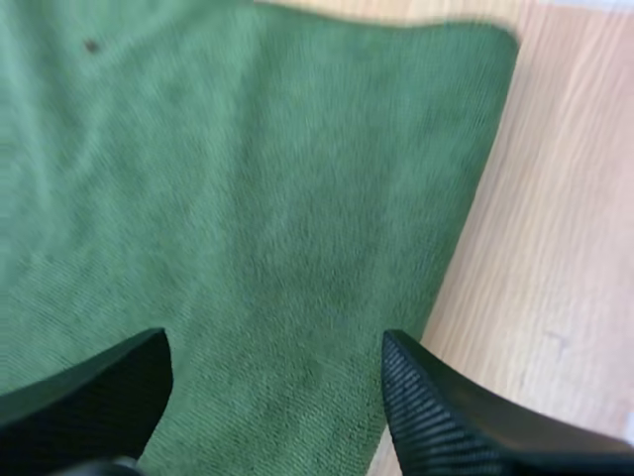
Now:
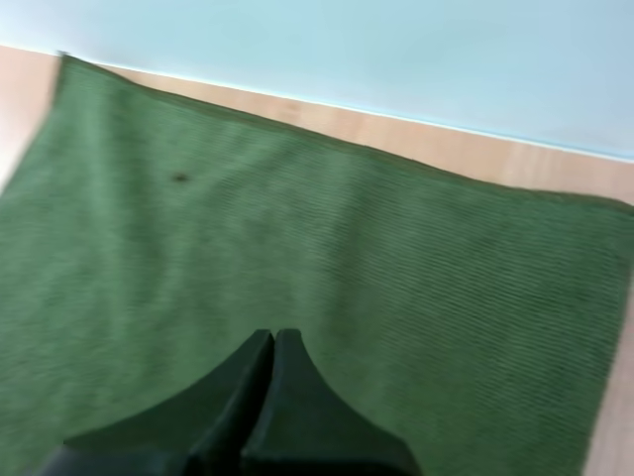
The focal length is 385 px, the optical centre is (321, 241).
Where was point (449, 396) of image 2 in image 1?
[342, 220]
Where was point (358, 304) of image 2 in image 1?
[263, 149]
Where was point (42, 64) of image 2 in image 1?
out of view
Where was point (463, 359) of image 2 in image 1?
[356, 188]
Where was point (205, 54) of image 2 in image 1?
out of view
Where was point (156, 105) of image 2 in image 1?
out of view
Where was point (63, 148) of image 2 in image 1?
out of view
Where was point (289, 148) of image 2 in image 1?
[198, 6]
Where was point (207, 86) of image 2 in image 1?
out of view
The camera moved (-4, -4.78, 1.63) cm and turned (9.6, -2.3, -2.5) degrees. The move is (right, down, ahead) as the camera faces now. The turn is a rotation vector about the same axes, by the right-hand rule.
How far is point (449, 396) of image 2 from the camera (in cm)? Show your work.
Match in image 1: (342, 220)
Lens distortion: small
Corrected for the turn = (342, 220) rotated by (-9.6, 2.3, 2.5) degrees = (357, 286)
Shift in y = 286 − 396 = -110 px
Pixels from centre = 286 − 241 = 45 px
Depth = (focal length × move down − pixels from centre × move ahead) / shift = (385 × (-4.78) − 45 × 1.63) / (-110) = (-1840.3 − 73.35) / (-110) = -1913.65 / (-110) = 17.4 cm
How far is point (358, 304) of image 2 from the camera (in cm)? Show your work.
Match in image 1: (263, 149)
Lens distortion: small
Corrected for the turn = (263, 149) rotated by (-9.6, 2.3, 2.5) degrees = (283, 213)
Shift in y = 213 − 304 = -91 px
Pixels from centre = 213 − 241 = -28 px
Depth = (focal length × move down − pixels from centre × move ahead) / shift = (385 × (-4.78) − (-28) × 1.63) / (-91) = (-1840.3 − (-45.64)) / (-91) = -1794.66 / (-91) = 19.7 cm
